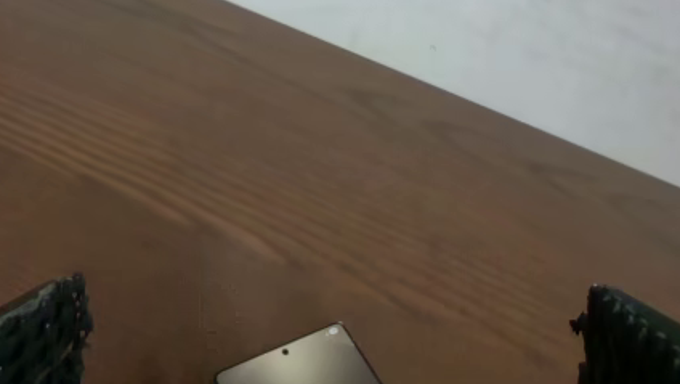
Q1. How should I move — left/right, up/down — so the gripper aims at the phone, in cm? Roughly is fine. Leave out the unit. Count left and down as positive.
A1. (2, 15)

